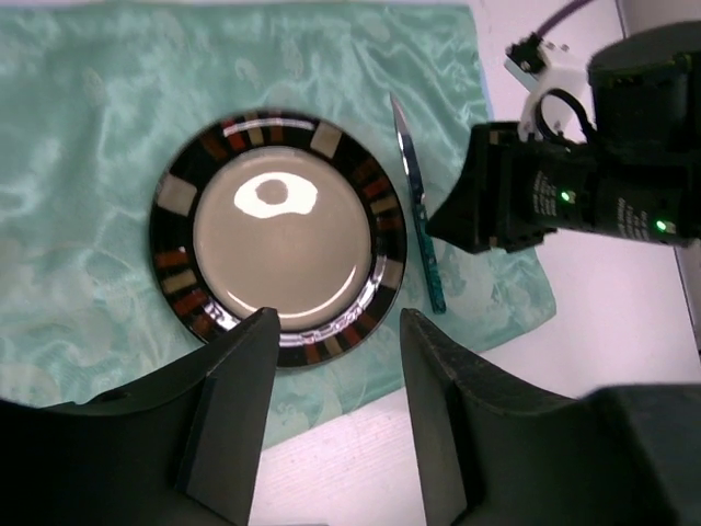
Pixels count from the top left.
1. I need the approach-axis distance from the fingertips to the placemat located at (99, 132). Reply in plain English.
The gripper's remaining advance to be level with the placemat located at (99, 132) is 20.5 cm.
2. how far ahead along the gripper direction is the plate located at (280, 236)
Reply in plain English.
The gripper's remaining advance to be level with the plate located at (280, 236) is 17.8 cm.
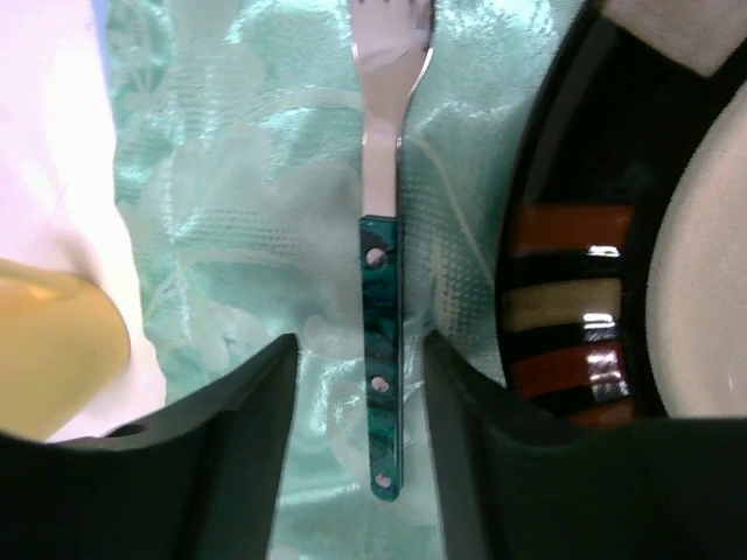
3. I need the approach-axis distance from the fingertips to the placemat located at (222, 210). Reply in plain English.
The gripper's remaining advance to be level with the placemat located at (222, 210) is 4.6 cm.
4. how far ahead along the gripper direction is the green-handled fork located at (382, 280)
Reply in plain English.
The gripper's remaining advance to be level with the green-handled fork located at (382, 280) is 0.9 cm.
